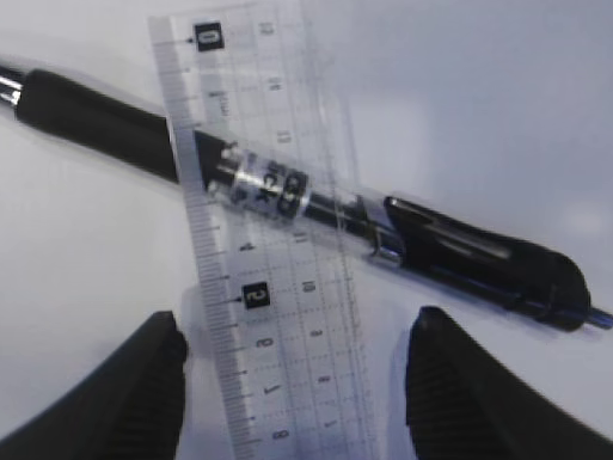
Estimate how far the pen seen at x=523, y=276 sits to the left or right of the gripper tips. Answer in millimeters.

right: 50

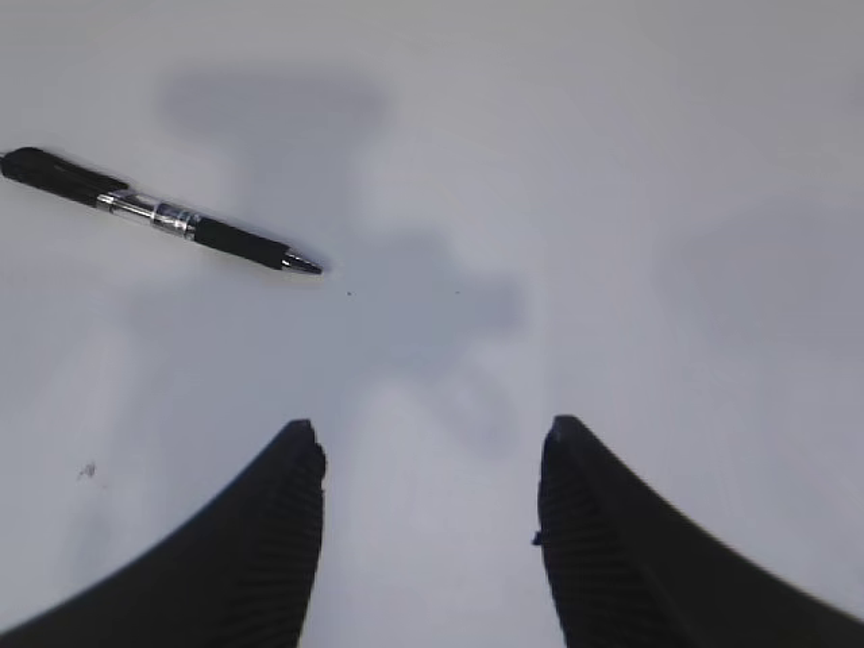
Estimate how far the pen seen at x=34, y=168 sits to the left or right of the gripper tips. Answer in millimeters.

left: 161

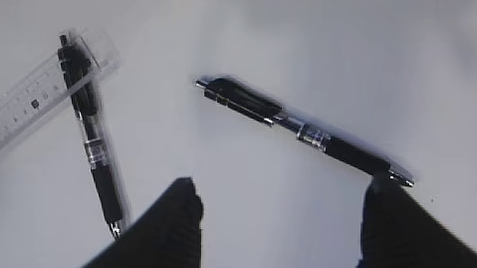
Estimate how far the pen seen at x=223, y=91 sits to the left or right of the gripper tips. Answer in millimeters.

left: 30

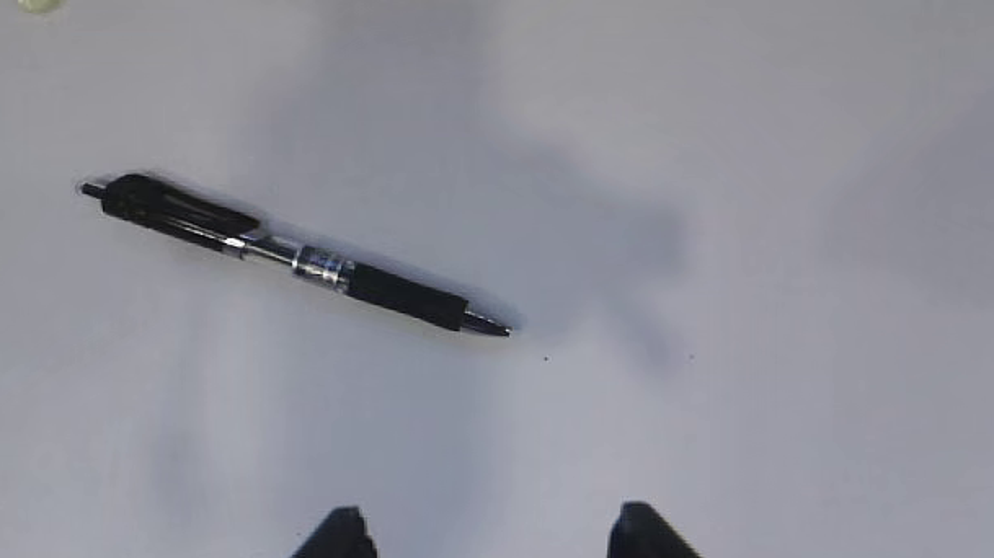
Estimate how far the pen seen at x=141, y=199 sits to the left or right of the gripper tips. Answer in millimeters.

left: 108

